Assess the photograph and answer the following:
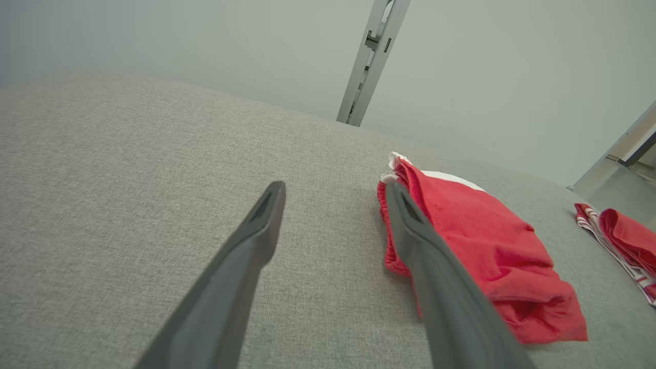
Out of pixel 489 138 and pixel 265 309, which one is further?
pixel 489 138

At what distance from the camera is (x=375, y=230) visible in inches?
9.57

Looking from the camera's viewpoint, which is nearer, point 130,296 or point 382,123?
point 130,296

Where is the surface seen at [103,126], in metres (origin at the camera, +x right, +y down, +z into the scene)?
(-0.238, -0.052, 0.253)

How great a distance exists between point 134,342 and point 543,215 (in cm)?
50.2

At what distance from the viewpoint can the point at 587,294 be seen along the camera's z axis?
0.260m

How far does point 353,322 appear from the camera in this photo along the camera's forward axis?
0.173m

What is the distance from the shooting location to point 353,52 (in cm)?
64.4

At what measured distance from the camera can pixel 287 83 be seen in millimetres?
679

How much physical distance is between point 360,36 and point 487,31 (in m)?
0.335

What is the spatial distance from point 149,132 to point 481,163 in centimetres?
53.9

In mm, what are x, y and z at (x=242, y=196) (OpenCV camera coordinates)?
(-80, 19, 229)

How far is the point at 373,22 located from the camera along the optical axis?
0.608m

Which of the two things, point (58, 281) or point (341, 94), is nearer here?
point (58, 281)

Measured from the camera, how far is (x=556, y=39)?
2.143 feet

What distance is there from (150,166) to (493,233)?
0.999 feet

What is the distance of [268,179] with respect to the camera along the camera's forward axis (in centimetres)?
25.7

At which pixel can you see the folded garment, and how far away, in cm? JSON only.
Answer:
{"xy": [477, 241], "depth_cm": 17.9}
